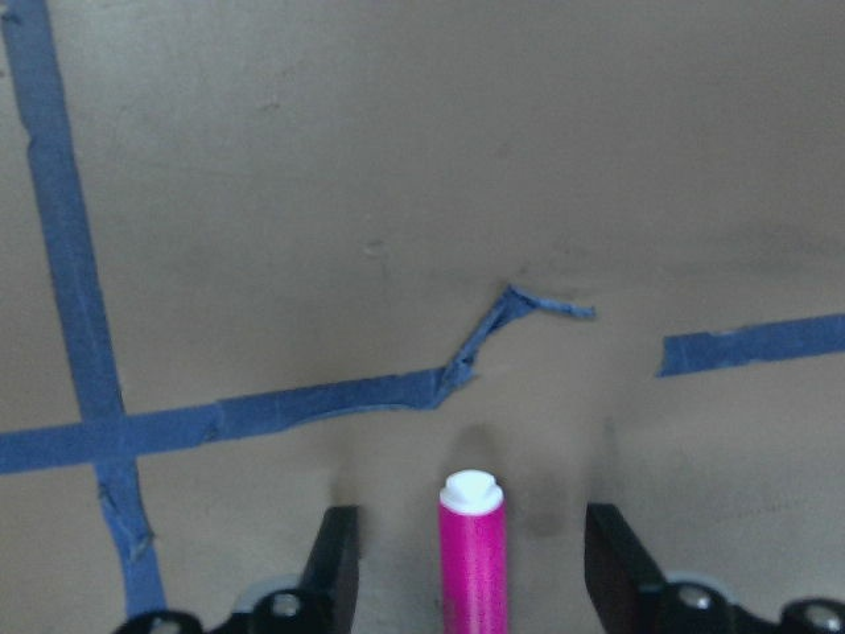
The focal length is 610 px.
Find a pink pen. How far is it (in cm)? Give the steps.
Position in the image: (473, 555)
Edge pixels: (442, 552), (505, 551)
Size in pixels = √((505 - 442)² + (552 - 551)²) = 63 px
True size ≈ 1.5 cm
Depth = focal length · true size / size in pixels = 610 · 1.5 / 63 = 14.5 cm
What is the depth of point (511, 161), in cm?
14.4
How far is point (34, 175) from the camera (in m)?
0.134
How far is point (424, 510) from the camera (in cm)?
15.3
